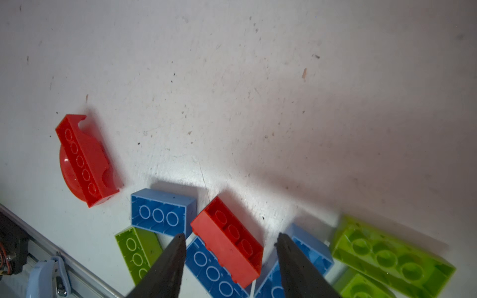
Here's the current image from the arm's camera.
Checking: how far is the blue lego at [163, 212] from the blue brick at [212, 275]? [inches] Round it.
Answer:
3 inches
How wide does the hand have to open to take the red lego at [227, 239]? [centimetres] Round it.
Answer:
4 centimetres
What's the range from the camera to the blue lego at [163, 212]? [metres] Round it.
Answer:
0.16 metres
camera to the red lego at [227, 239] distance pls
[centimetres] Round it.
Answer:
13 centimetres
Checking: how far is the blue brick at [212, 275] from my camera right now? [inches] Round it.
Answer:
6 inches
